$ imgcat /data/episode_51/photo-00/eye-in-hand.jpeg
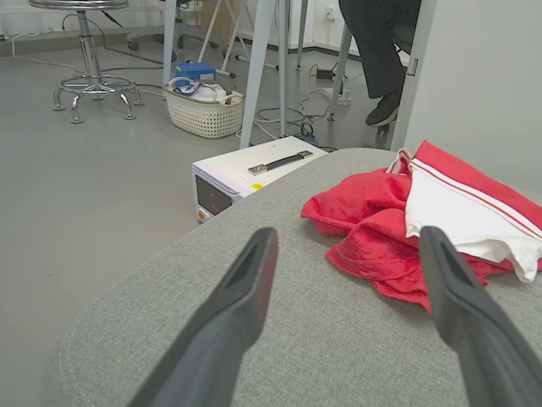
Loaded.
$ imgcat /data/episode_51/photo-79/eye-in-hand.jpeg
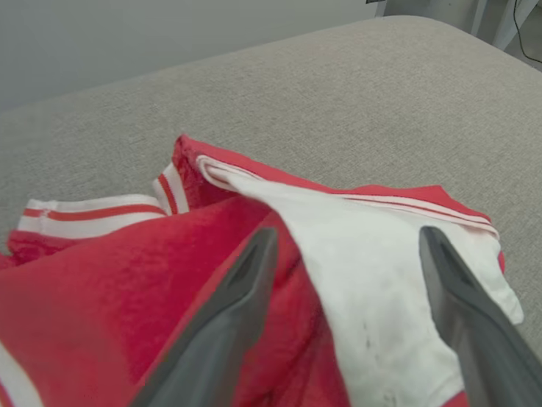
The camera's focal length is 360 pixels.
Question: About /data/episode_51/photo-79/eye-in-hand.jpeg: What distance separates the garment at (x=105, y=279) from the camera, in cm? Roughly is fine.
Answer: about 13 cm

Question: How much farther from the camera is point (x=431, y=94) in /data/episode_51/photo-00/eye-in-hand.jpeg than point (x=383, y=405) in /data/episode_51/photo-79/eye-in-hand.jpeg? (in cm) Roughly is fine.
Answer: 63 cm

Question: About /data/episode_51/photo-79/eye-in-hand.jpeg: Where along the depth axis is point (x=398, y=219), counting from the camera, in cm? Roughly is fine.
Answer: about 14 cm

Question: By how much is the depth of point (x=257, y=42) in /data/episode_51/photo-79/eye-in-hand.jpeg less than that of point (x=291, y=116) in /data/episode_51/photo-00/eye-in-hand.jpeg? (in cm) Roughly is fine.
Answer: 118 cm

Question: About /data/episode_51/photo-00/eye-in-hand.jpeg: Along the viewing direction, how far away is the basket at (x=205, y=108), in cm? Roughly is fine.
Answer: about 144 cm

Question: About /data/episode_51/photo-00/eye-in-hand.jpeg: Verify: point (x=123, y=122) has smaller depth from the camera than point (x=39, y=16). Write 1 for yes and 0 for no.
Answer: 1

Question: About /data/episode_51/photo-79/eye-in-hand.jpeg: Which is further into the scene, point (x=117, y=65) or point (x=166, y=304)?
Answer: point (x=117, y=65)

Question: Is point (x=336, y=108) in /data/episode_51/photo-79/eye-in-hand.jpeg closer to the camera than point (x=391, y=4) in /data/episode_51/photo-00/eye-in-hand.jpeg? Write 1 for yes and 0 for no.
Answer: 1

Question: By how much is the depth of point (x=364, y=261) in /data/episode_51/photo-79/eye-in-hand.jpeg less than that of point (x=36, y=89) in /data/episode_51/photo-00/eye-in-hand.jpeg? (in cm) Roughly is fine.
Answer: 196 cm

